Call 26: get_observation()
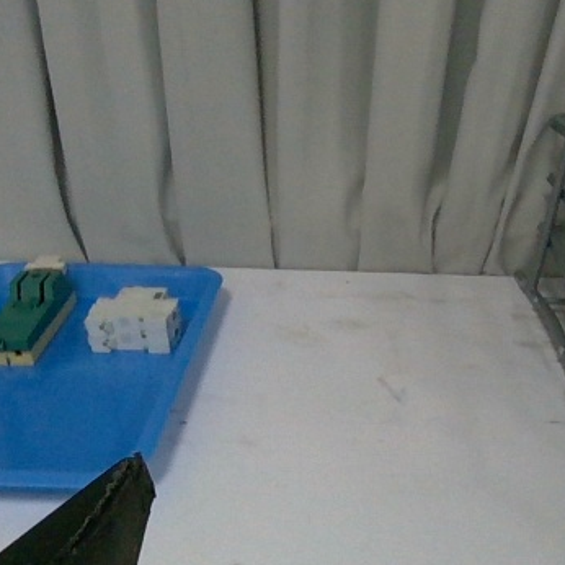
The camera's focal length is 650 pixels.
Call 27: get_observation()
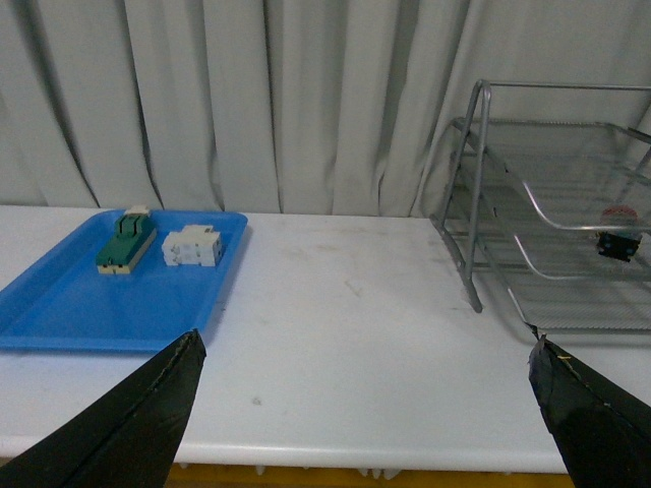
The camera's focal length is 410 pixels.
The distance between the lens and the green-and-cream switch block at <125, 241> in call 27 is 61 centimeters.
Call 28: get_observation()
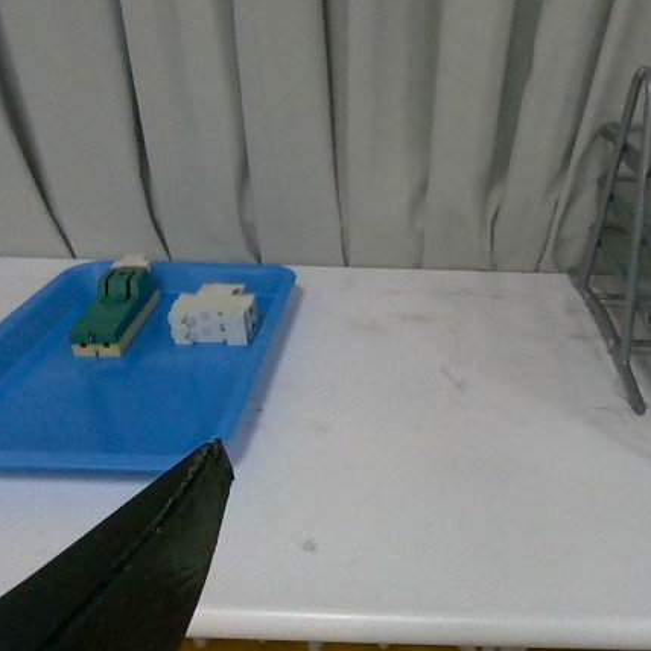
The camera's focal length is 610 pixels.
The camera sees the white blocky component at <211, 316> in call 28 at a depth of 60 centimeters.
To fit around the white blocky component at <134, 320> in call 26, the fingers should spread 8 centimeters.
